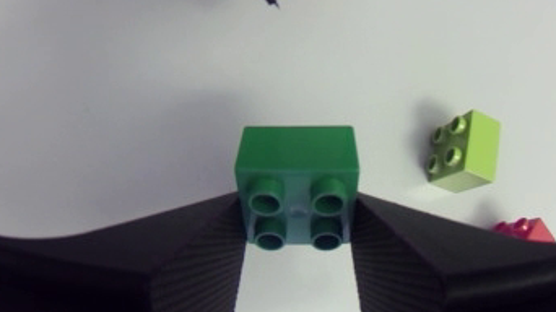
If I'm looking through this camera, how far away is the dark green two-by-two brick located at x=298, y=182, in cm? Depth: 10.2 cm.
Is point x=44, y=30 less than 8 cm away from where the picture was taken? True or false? False.
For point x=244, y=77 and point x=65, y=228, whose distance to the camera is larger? Point x=244, y=77 is further.
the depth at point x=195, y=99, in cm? Maybe 16.8 cm.
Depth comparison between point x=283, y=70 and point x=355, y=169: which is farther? That would be point x=283, y=70.
